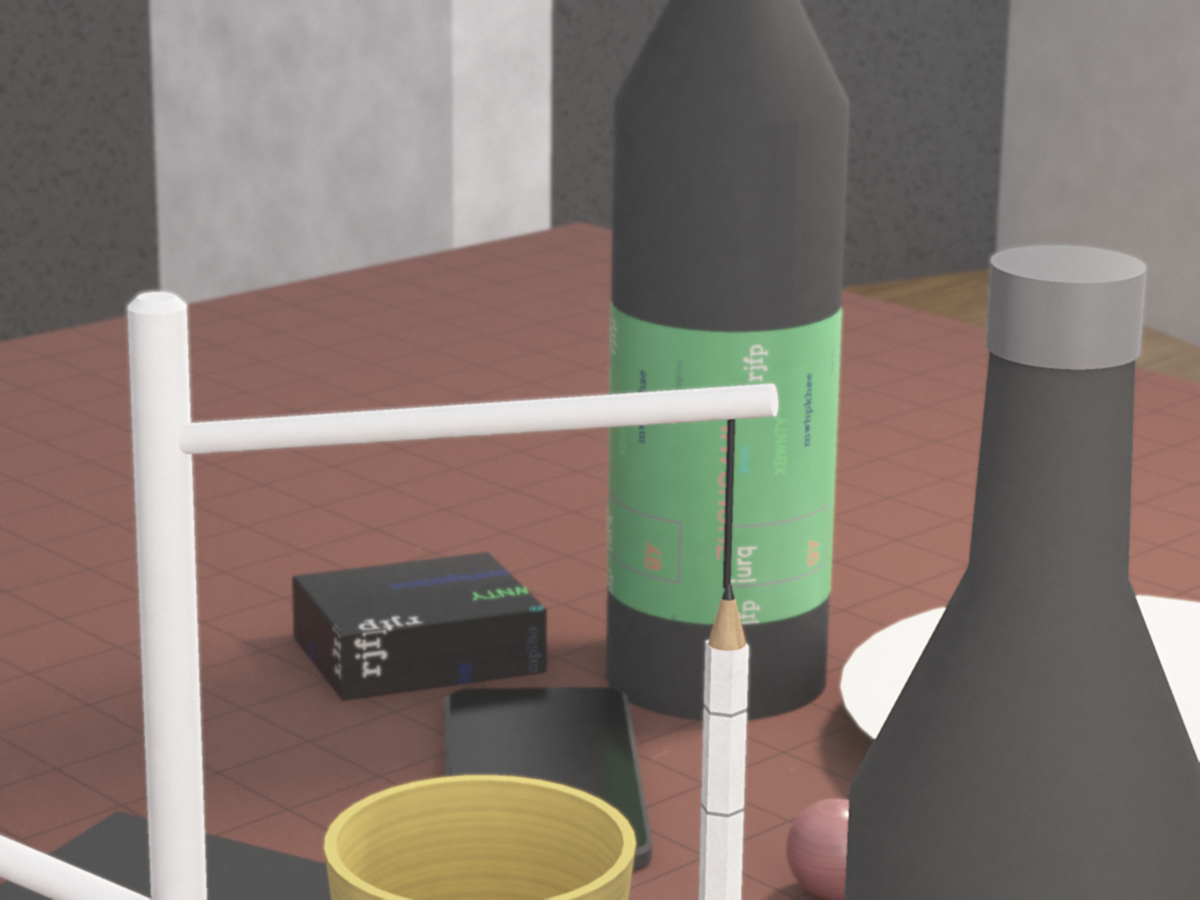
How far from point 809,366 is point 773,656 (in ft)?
0.375

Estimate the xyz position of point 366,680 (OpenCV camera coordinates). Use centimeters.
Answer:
(-9.1, 9.0, 110.5)

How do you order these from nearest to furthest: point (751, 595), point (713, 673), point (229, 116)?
point (713, 673), point (751, 595), point (229, 116)

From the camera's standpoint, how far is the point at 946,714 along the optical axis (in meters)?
0.563

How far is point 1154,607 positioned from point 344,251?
1209 millimetres

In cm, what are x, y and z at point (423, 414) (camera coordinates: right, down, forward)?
(-3.4, -0.7, 54.5)

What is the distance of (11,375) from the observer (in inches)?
59.77

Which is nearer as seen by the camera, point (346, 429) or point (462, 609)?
point (346, 429)

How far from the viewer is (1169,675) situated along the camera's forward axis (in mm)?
1123

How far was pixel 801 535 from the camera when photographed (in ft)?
3.538

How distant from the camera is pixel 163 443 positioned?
55.7 cm

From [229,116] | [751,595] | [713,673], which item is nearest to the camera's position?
[713,673]

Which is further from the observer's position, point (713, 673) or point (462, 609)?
point (462, 609)

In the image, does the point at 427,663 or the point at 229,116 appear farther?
the point at 229,116

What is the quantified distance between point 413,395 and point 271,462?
0.130 m

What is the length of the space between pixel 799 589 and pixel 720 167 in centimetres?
17.0

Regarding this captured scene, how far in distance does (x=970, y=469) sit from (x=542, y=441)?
0.213 meters

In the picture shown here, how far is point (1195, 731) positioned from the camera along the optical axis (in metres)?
1.076

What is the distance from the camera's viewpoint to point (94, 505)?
4.330ft

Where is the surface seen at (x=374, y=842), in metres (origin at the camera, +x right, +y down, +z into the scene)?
(-0.060, 0.104, 0.754)

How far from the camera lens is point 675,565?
1074 millimetres

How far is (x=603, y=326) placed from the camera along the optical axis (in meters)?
1.625

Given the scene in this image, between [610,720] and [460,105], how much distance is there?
1.127 m
